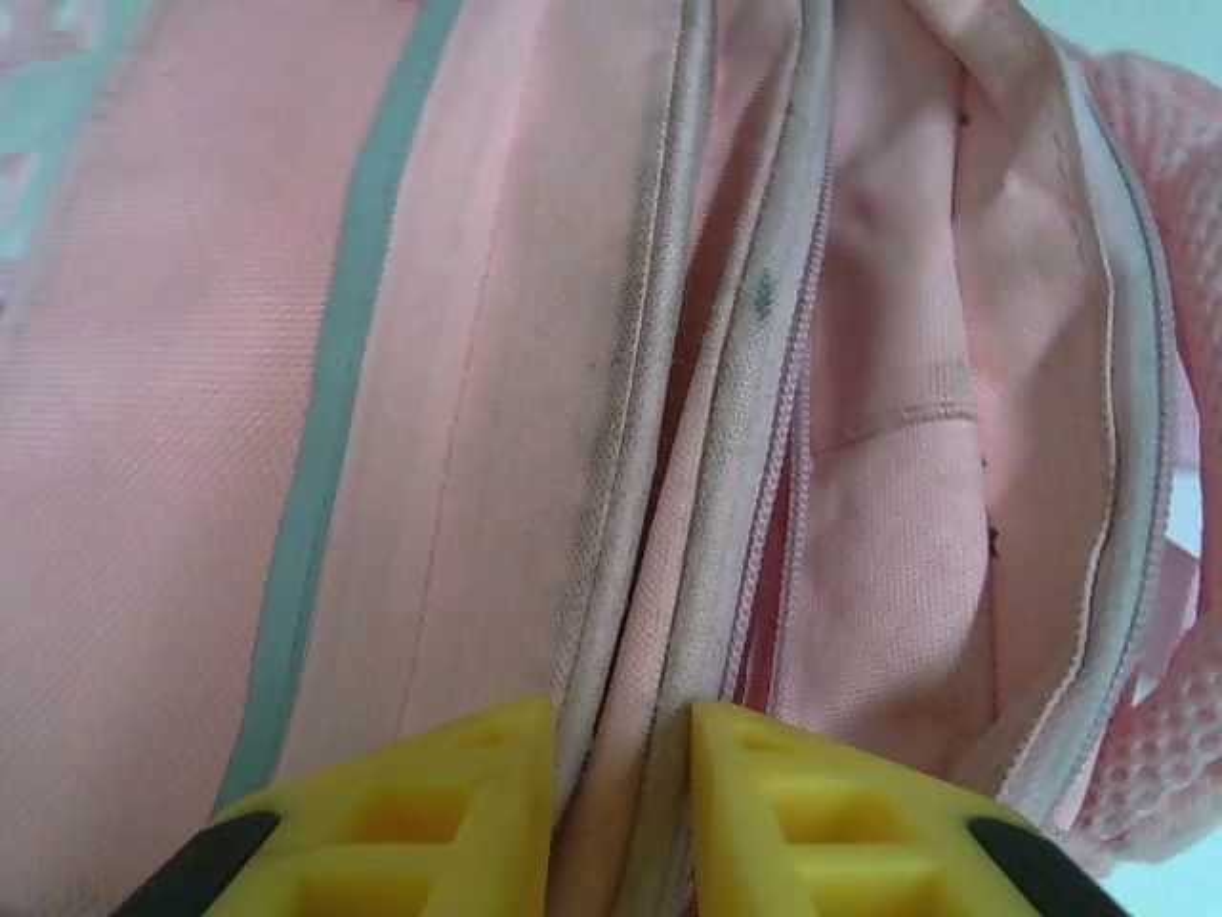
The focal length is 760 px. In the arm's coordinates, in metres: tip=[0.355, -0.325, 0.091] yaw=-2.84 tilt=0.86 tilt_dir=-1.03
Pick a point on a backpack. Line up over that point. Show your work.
Backpack: at (478, 383)
Going straight down, the gripper lands at: (618, 738)
Error right in the image ≈ -0.025 m
Error up in the image ≈ 0.055 m
Image right, in the arm's axes = (cos(yaw), sin(yaw)) = (cos(-2.84), sin(-2.84)) = (-0.955, -0.297)
Image up, in the arm's axes = (-sin(yaw), cos(yaw)) = (0.297, -0.955)
Move = error right × image right + error up × image up = -0.025 × (-0.955, -0.297) + 0.055 × (0.297, -0.955) = (0.040, -0.045) m
Target = tip + move = (0.355, -0.325) + (0.040, -0.045) = (0.395, -0.370) m
Distance to move = √(0.040² + (-0.045)²) = 0.060 m
Lined up before moving (within 0.02 m)? 0.060 ≥ 0.02, so no
